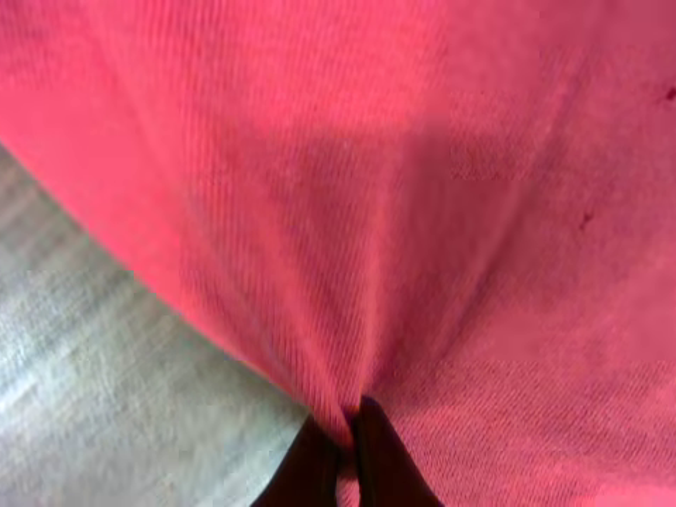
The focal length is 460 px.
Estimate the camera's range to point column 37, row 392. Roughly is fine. ~9 cm.
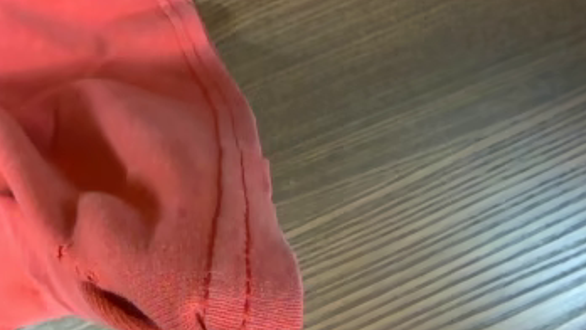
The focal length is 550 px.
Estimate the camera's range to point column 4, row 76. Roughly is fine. ~30 cm.
